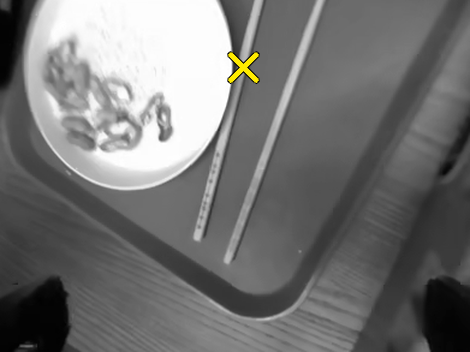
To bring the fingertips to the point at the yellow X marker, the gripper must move 0.3 cm to the left, 1.0 cm up and 21.2 cm forward.
